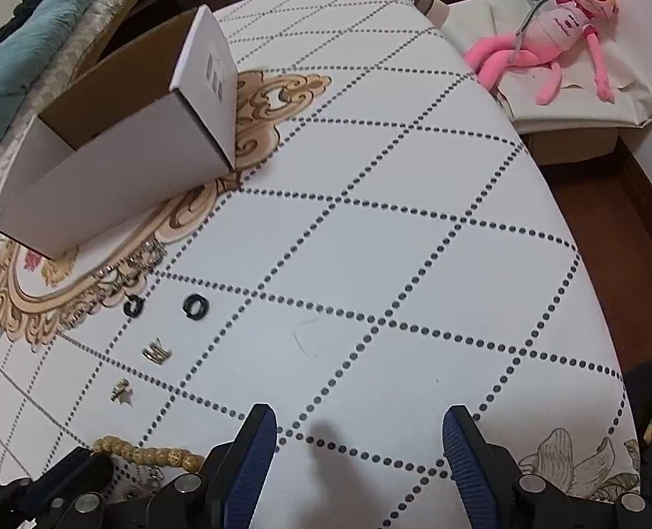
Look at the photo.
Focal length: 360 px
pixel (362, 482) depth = 127 millimetres
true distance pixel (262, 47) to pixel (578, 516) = 346 millimetres
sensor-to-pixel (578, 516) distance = 49 millimetres
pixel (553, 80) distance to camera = 501 millimetres
